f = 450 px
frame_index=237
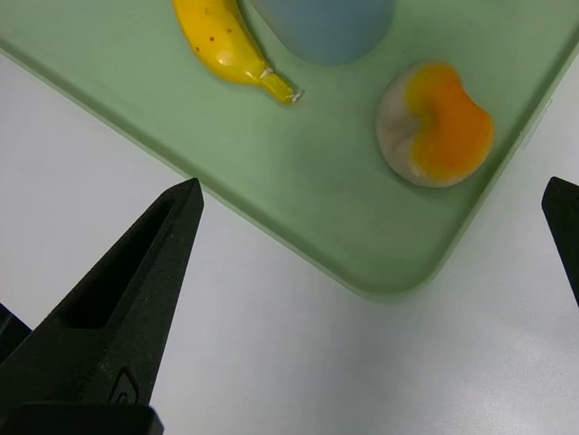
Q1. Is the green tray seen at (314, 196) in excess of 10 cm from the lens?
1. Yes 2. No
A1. 1.

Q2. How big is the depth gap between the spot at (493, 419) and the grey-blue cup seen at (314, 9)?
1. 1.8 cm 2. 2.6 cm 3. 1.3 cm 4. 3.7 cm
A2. 4.

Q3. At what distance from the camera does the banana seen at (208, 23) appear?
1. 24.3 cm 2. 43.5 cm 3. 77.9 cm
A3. 1.

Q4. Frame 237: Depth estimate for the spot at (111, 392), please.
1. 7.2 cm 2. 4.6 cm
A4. 1.

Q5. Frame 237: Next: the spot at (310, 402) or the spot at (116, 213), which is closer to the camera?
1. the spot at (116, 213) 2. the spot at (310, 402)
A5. 2.

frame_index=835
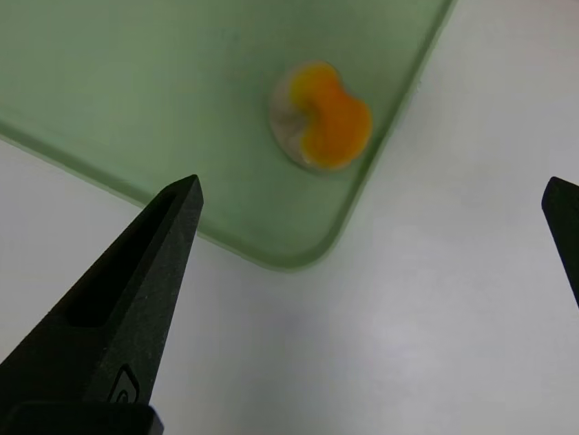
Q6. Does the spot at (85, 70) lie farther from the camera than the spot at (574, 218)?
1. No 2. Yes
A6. 2.

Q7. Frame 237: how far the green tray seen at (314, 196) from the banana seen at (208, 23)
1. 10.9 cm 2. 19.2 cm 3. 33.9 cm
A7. 1.

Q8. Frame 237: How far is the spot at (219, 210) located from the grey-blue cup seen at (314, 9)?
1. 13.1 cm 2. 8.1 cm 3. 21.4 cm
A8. 1.

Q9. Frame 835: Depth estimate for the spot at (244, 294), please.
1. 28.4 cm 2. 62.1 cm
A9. 1.

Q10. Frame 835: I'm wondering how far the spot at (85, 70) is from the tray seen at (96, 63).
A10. 0.8 cm

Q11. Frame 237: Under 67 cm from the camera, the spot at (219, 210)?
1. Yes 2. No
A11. 1.

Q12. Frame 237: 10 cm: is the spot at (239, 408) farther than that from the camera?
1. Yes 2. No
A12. 1.

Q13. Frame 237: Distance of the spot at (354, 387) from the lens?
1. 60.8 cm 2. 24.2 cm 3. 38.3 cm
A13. 2.

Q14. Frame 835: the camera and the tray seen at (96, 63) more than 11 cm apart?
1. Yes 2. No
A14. 1.

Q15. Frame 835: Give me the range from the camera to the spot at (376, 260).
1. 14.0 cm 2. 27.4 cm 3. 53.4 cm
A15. 2.

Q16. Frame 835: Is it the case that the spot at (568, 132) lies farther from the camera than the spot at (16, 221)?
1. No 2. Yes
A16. 1.

